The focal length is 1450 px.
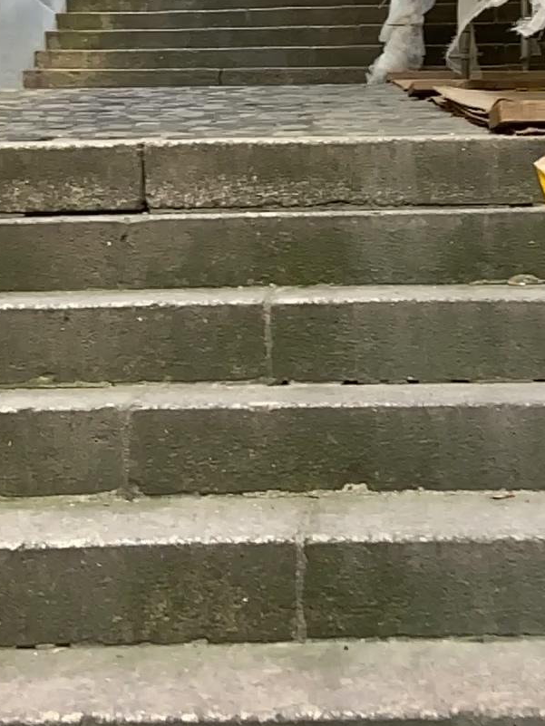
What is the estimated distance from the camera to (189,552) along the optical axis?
235 cm

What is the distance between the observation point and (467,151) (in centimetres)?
349

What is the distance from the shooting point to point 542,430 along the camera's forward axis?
2600mm

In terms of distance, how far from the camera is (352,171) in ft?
11.1

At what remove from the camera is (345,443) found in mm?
2618

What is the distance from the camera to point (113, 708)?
2074mm

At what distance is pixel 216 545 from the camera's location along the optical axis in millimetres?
2358

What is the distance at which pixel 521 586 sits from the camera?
2.28 metres
